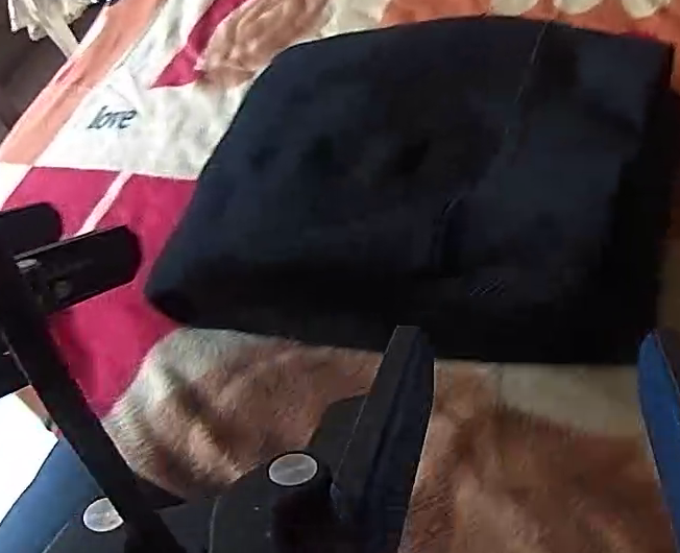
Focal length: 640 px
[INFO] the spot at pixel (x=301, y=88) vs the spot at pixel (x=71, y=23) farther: The spot at pixel (x=71, y=23)
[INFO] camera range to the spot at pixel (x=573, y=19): 0.317 m
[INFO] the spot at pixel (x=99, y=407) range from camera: 0.261 m
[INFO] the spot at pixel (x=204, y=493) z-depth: 0.225 m
